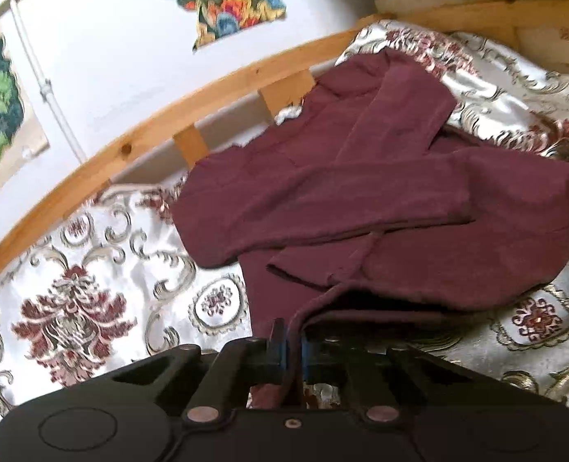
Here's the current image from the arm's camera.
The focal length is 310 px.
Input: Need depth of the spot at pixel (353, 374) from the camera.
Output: That's 8 cm.
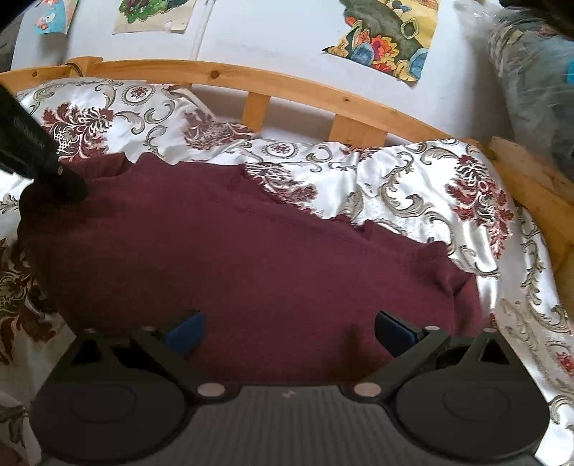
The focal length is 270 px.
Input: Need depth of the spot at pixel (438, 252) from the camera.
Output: That's 23 cm.
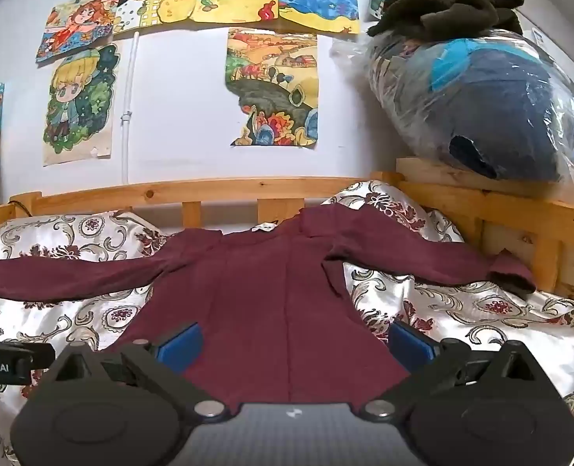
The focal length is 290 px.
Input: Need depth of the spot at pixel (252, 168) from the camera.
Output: That's 76 cm.
